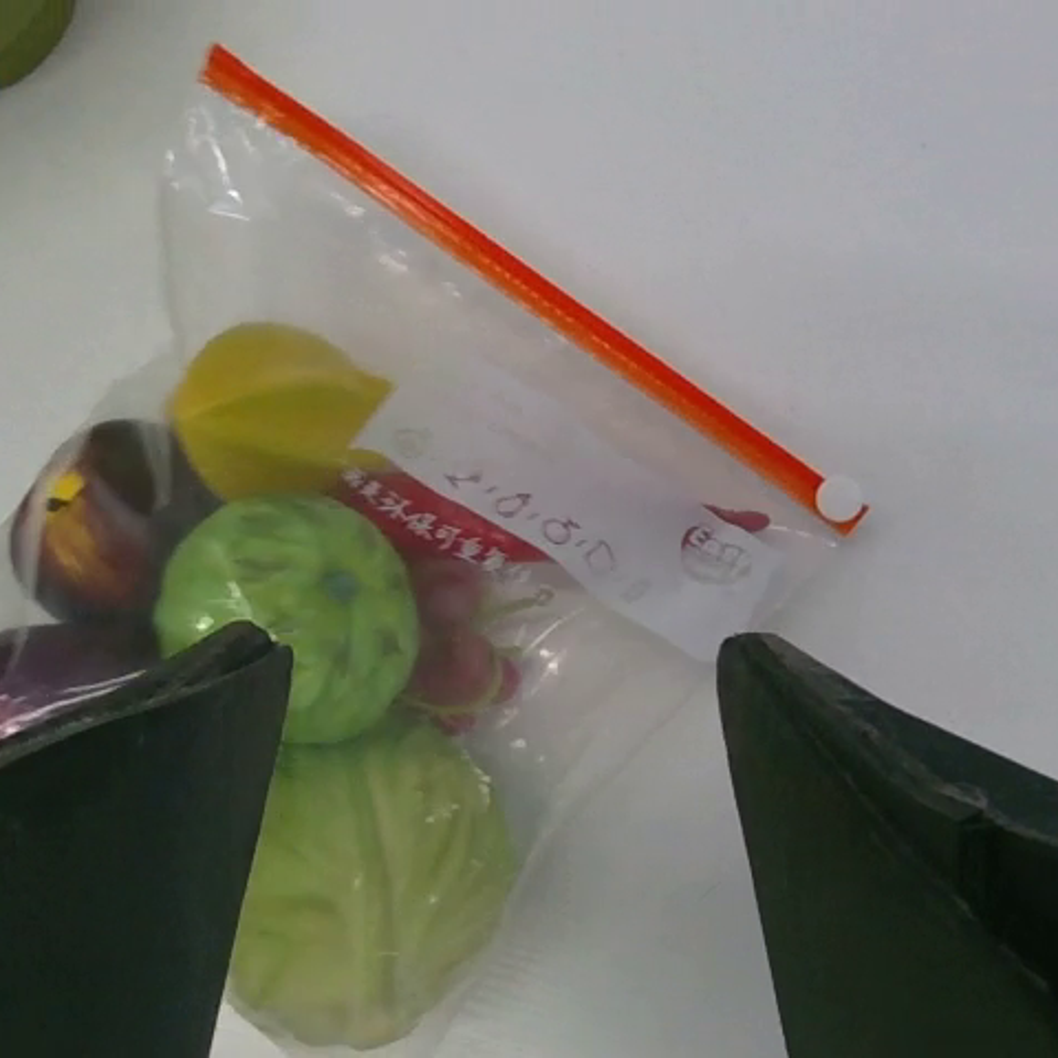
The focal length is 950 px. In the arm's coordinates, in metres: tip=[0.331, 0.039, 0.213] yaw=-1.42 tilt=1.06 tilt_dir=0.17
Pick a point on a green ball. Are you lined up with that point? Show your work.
Green ball: pixel (294, 585)
Spot straight below the gripper: (530, 676)
Error right in the image ≈ -0.063 m
Error up in the image ≈ 0.023 m
Image right, in the arm's axes = (cos(yaw), sin(yaw)) = (cos(-1.42), sin(-1.42)) = (0.150, -0.989)
Image up, in the arm's axes = (-sin(yaw), cos(yaw)) = (0.989, 0.150)
Move = error right * image right + error up * image up = -0.063 * (0.150, -0.989) + 0.023 * (0.989, 0.150) = (0.013, 0.066) m
Goal = tip + move = (0.331, 0.039) + (0.013, 0.066) = (0.344, 0.105) m
Length of the move = sqrt(0.013^2 + 0.066^2) = 0.067 m
Lined up (within 0.02 m)? 0.067 >= 0.02, so no
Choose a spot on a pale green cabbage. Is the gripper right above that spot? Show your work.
Pale green cabbage: pixel (371, 882)
Spot straight below the gripper: (530, 676)
Error right in the image ≈ -0.042 m
Error up in the image ≈ -0.058 m
Image right, in the arm's axes = (cos(yaw), sin(yaw)) = (cos(-1.42), sin(-1.42)) = (0.150, -0.989)
Image up, in the arm's axes = (-sin(yaw), cos(yaw)) = (0.989, 0.150)
Move = error right * image right + error up * image up = -0.042 * (0.150, -0.989) + (-0.058) * (0.989, 0.150) = (-0.064, 0.033) m
Goal = tip + move = (0.331, 0.039) + (-0.064, 0.033) = (0.267, 0.072) m
Length of the move = sqrt((-0.064)^2 + 0.033^2) = 0.072 m
Lined up (within 0.02 m)? 0.072 >= 0.02, so no
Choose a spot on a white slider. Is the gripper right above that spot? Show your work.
White slider: pixel (840, 503)
Spot straight below the gripper: (530, 676)
Error right in the image ≈ 0.118 m
Error up in the image ≈ 0.066 m
Image right, in the arm's axes = (cos(yaw), sin(yaw)) = (cos(-1.42), sin(-1.42)) = (0.150, -0.989)
Image up, in the arm's axes = (-sin(yaw), cos(yaw)) = (0.989, 0.150)
Move = error right * image right + error up * image up = 0.118 * (0.150, -0.989) + 0.066 * (0.989, 0.150) = (0.083, -0.107) m
Goal = tip + move = (0.331, 0.039) + (0.083, -0.107) = (0.414, -0.068) m
Length of the move = sqrt(0.083^2 + (-0.107)^2) = 0.135 m
Lined up (within 0.02 m)? 0.135 >= 0.02, so no
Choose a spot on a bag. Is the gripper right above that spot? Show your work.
Bag: pixel (558, 510)
Spot straight below the gripper: (530, 676)
Error right in the image ≈ 0.011 m
Error up in the image ≈ 0.063 m
Image right, in the arm's axes = (cos(yaw), sin(yaw)) = (cos(-1.42), sin(-1.42)) = (0.150, -0.989)
Image up, in the arm's axes = (-sin(yaw), cos(yaw)) = (0.989, 0.150)
Move = error right * image right + error up * image up = 0.011 * (0.150, -0.989) + 0.063 * (0.989, 0.150) = (0.064, -0.001) m
Goal = tip + move = (0.331, 0.039) + (0.064, -0.001) = (0.395, 0.038) m
Length of the move = sqrt(0.064^2 + (-0.001)^2) = 0.064 m
Lined up (within 0.02 m)? 0.064 >= 0.02, so no
